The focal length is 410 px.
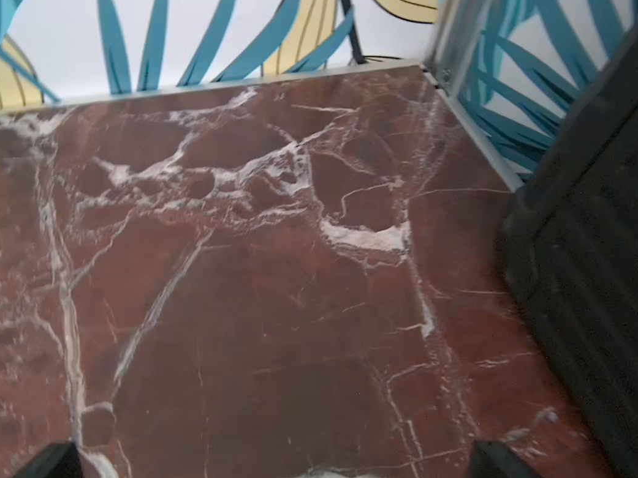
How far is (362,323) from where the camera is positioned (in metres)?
0.27

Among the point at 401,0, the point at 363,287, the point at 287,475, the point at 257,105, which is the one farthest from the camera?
the point at 401,0

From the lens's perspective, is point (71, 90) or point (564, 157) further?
point (71, 90)

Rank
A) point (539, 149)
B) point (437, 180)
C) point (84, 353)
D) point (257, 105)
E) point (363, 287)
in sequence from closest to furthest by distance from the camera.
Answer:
point (84, 353) → point (363, 287) → point (437, 180) → point (257, 105) → point (539, 149)

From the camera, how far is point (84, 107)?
35.6 cm

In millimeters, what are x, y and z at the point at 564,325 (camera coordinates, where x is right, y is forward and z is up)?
(127, 236, -42)

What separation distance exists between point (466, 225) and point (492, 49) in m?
0.22

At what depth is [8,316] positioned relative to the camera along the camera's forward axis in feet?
0.78

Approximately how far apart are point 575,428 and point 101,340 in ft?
0.89

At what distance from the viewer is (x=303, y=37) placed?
16.88 inches

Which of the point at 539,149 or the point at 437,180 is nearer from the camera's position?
the point at 437,180

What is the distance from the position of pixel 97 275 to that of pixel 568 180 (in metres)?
0.28

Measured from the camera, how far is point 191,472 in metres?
0.20

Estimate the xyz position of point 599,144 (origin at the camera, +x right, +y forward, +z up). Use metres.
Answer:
(0.124, 0.201, 0.040)

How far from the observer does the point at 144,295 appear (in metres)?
0.26

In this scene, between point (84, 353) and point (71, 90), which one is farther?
point (71, 90)

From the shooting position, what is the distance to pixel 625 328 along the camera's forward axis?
0.20 m

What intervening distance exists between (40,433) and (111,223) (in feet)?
0.44

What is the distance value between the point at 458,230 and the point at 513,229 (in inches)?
2.39

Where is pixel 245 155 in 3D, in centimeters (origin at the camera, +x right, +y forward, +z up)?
(-6.3, 34.1, 6.6)

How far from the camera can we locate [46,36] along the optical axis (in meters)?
0.34

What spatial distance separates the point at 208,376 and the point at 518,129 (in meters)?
0.36

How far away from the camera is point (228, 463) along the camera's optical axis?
0.21 m
